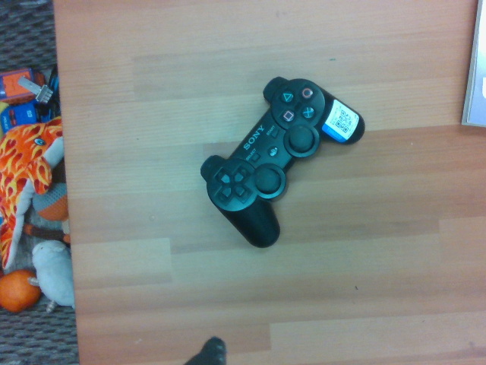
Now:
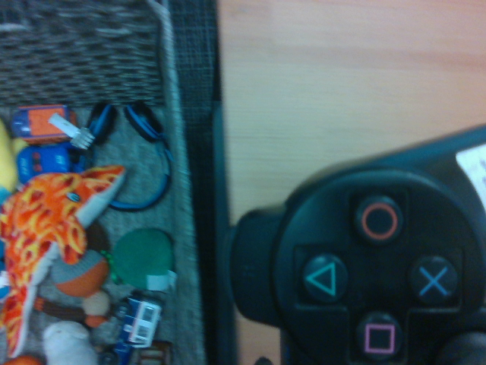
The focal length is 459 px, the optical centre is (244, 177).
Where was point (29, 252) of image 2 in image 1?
[10, 188]
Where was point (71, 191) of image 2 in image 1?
[37, 137]
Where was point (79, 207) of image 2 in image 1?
[44, 149]
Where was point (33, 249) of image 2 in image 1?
[12, 185]
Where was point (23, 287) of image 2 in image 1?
[12, 216]
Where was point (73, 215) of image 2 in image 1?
[40, 156]
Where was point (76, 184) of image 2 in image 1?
[41, 131]
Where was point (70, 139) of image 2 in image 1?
[35, 96]
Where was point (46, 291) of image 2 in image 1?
[35, 220]
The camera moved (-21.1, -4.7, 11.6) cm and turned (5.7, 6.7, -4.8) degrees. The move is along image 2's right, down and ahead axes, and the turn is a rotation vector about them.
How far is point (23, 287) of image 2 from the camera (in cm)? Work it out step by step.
Match in image 1: (12, 216)
Lens distortion: small
Corrected for the turn = (12, 216) rotated by (-5.7, -6.7, 4.8) degrees = (-68, 243)
Disparity in x = -68 − 23 = -91 px
Pixels from centre = -68 − 244 = -312 px
Depth = (focal length × move right − pixels from centre × move ahead) ÷ disparity = (459 × (-21.1) − (-312) × 11.6) ÷ (-91) = (-9684.9 − (-3619.2)) ÷ (-91) = -6065.7 ÷ (-91) = 66.7 cm
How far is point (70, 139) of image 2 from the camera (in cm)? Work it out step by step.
Match in image 1: (35, 96)
Lens distortion: small
Corrected for the turn = (35, 96) rotated by (-5.7, -6.7, 4.8) degrees = (-24, 119)
Disparity in x = -24 − 70 = -94 px
Pixels from centre = -24 − 244 = -268 px
Depth = (focal length × move right − pixels from centre × move ahead) ÷ disparity = (459 × (-21.1) − (-268) × 11.6) ÷ (-94) = (-9684.9 − (-3108.8)) ÷ (-94) = -6576.1 ÷ (-94) = 70.0 cm
